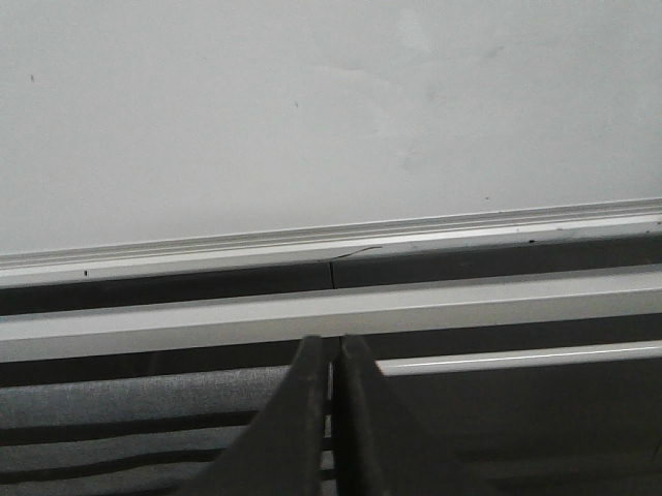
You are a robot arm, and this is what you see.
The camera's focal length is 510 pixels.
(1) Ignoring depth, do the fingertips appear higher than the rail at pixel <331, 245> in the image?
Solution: no
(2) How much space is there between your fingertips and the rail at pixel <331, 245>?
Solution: 12.5cm
